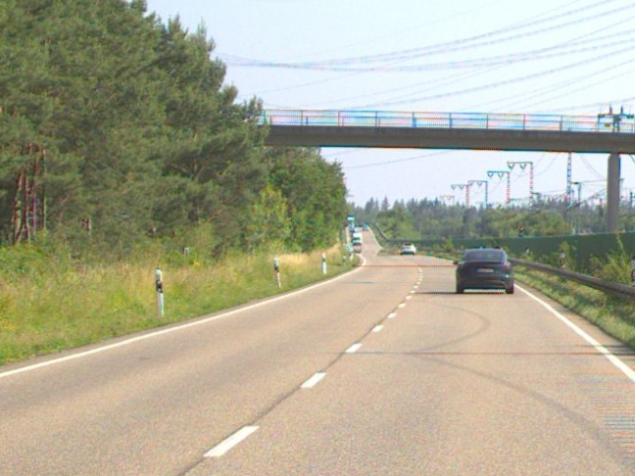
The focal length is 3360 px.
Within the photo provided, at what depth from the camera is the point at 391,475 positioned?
72.6 feet

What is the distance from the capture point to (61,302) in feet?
200

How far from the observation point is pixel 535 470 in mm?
22490

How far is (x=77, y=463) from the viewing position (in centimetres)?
2344

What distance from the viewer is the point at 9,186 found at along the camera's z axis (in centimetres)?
7996
